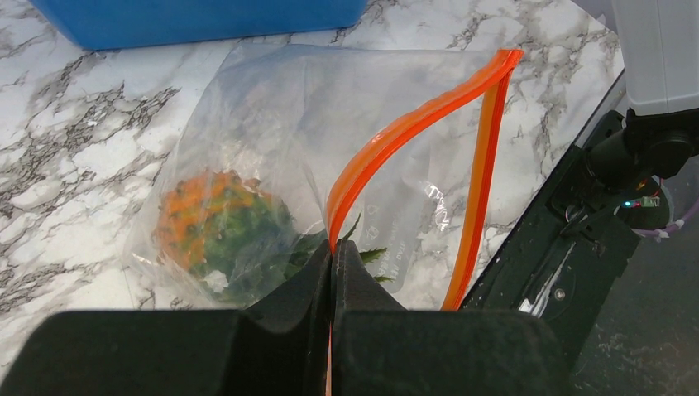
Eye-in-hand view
please estimate depth for the spot at pixel (35, 275)
Measure in inches. Just the number.
12.0

How long would a straight line from the spot at pixel (35, 275) to the spot at pixel (43, 135) be? Measure in inches. Just the number.
5.4

What's the camera's distance to the spot at pixel (275, 178)? Measure in inches. Just the number.
13.8

